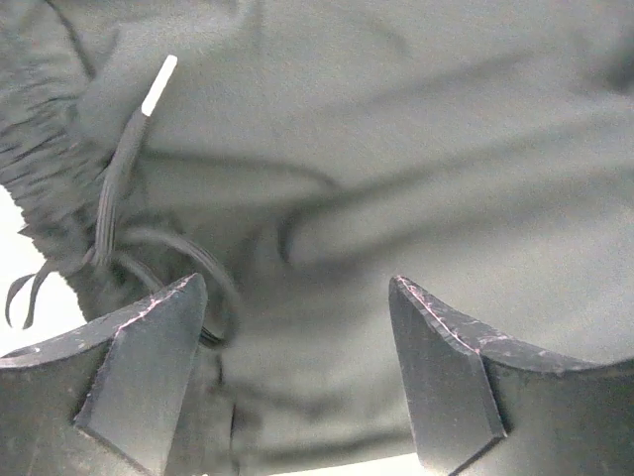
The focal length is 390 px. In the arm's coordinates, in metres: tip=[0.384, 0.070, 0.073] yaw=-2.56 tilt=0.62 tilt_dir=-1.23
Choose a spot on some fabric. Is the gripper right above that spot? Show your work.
Fabric: at (396, 149)
Going straight down, the gripper lands at: (282, 245)
Offset right in the picture ≈ 0.057 m
Offset up in the picture ≈ 0.047 m
Picture right, in the arm's axes = (cos(yaw), sin(yaw)) = (cos(-2.56), sin(-2.56)) = (-0.836, -0.549)
Picture up, in the arm's axes = (-sin(yaw), cos(yaw)) = (0.549, -0.836)
Move = offset right × picture right + offset up × picture up = 0.057 × (-0.836, -0.549) + 0.047 × (0.549, -0.836) = (-0.022, -0.071) m
Target = tip + move = (0.384, 0.070) + (-0.022, -0.071) = (0.362, -0.001) m
Distance to move = √((-0.022)² + (-0.071)²) = 0.074 m
Lined up (within 0.02 m)? 0.074 ≥ 0.02, so no
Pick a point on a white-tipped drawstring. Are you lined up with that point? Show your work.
White-tipped drawstring: at (158, 85)
Going straight down, the gripper lands at: (282, 245)
Offset right in the picture ≈ -0.052 m
Offset up in the picture ≈ 0.076 m
Picture right, in the arm's axes = (cos(yaw), sin(yaw)) = (cos(-2.56), sin(-2.56)) = (-0.836, -0.549)
Picture up, in the arm's axes = (-sin(yaw), cos(yaw)) = (0.549, -0.836)
Move = offset right × picture right + offset up × picture up = -0.052 × (-0.836, -0.549) + 0.076 × (0.549, -0.836) = (0.085, -0.035) m
Target = tip + move = (0.384, 0.070) + (0.085, -0.035) = (0.469, 0.035) m
Distance to move = √(0.085² + (-0.035)²) = 0.092 m
Lined up (within 0.02 m)? 0.092 ≥ 0.02, so no
